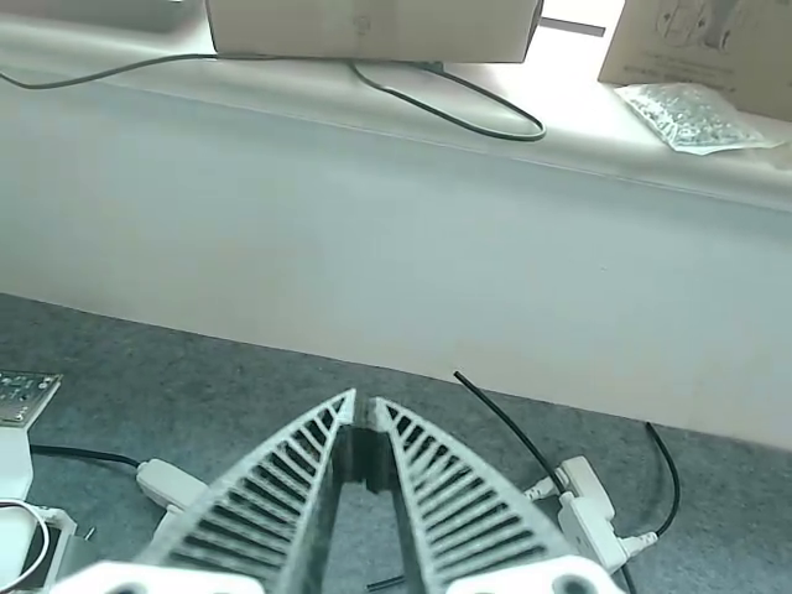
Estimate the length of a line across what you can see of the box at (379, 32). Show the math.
Real size ≈ 17.9 cm
Edges: (212, 32), (532, 32)
Size in pixels = 532 − 212 = 320 px
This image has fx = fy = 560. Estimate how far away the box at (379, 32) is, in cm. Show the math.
Depth = focal length × real size / size in pixels = 560 × 17.9 / 320 = 31.3 cm
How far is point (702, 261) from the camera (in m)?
0.380
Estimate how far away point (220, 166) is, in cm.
38.9
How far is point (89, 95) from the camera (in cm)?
36.5
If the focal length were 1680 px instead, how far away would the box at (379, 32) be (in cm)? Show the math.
Depth = focal length × real size / size in pixels = 1680 × 17.9 / 320 = 94.0 cm
